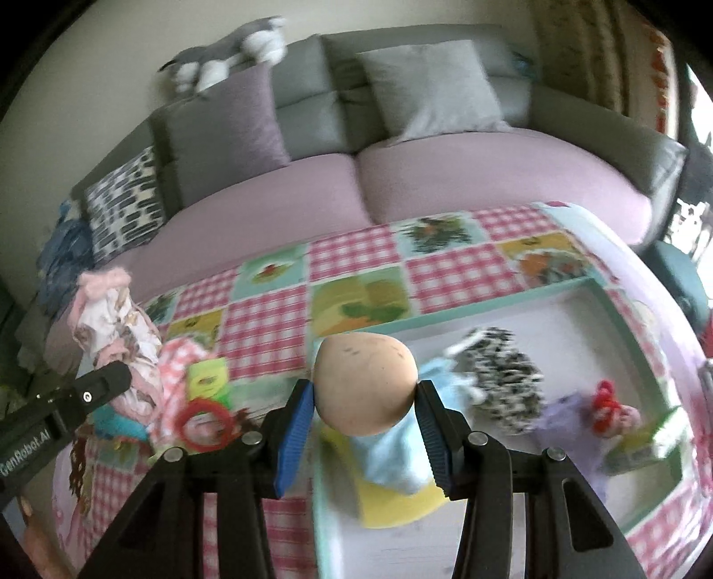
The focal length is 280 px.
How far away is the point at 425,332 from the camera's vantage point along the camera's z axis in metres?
0.245

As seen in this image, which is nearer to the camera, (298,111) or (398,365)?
(398,365)

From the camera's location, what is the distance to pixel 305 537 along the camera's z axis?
15.9cm

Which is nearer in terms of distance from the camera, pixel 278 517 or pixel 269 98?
pixel 278 517

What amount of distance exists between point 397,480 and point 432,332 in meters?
0.143

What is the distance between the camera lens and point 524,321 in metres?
0.232

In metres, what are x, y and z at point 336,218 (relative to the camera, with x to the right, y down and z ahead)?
(-0.045, -0.174, 0.475)

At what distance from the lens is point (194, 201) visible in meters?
0.755

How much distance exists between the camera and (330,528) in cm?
15.3

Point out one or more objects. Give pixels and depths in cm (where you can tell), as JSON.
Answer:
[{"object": "light blue cloth", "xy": [392, 454], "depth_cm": 14.4}, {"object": "tan soft ball", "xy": [363, 382], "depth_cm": 11.2}, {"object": "teal-rimmed tray", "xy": [579, 334], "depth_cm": 20.5}, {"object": "plush animal", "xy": [227, 53]}, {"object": "red ring", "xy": [203, 422]}]

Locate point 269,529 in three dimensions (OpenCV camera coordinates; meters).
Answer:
(-0.076, 0.179, 0.166)

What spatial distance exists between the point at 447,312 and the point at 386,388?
142 mm

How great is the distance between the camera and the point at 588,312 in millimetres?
213

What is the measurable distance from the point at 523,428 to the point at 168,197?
122.1cm

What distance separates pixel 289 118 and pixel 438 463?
1012 mm

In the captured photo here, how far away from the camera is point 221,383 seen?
24.5cm

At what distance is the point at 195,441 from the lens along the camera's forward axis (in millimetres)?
211
